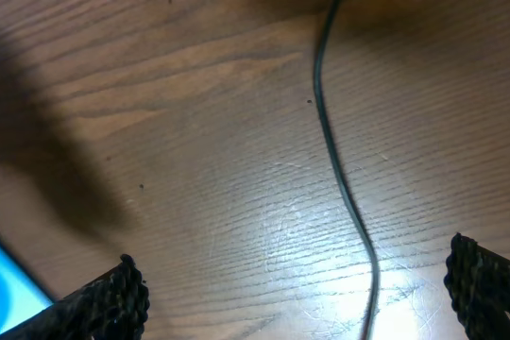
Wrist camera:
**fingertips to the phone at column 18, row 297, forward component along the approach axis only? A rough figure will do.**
12 centimeters

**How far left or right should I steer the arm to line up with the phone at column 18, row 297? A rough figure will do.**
24 centimeters left

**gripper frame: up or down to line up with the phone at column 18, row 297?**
down

